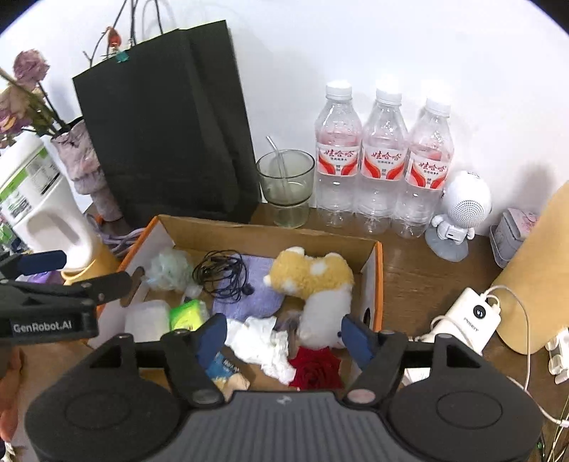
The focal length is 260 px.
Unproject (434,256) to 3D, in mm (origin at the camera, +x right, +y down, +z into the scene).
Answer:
(236, 0, 373)

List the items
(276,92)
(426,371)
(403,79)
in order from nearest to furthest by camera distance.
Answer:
(426,371)
(403,79)
(276,92)

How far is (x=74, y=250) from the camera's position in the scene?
309mm

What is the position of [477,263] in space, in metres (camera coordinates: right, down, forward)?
(0.319, 0.012, 0.354)

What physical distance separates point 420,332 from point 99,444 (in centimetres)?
34.4

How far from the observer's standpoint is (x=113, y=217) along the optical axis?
48.6 centimetres

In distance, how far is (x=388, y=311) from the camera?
32.3cm

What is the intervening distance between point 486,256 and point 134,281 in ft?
1.863

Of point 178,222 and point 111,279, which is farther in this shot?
point 178,222

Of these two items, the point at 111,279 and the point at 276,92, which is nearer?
the point at 111,279

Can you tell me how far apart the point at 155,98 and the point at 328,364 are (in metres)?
0.362

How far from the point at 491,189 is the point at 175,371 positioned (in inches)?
18.56

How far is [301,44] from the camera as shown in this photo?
25.6cm

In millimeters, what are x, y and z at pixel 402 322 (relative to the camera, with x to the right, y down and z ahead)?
(151, 86, 310)

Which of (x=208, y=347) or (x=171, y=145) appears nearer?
(x=208, y=347)

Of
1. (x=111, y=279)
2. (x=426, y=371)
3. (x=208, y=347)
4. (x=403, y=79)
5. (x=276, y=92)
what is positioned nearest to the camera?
(x=208, y=347)

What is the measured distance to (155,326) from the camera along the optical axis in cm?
29.2

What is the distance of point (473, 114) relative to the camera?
9.89 inches

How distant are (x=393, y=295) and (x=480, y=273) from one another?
170 mm

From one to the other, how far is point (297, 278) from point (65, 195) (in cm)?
32.6

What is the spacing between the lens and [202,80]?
241 mm

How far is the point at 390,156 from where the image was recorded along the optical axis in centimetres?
29.8

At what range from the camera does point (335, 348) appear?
0.921 ft
